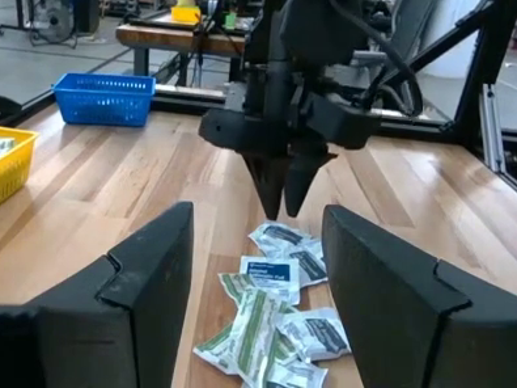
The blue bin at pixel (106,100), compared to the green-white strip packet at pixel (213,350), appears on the left side in the image.
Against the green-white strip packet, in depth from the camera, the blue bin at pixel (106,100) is farther.
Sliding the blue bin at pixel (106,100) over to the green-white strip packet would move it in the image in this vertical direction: down.
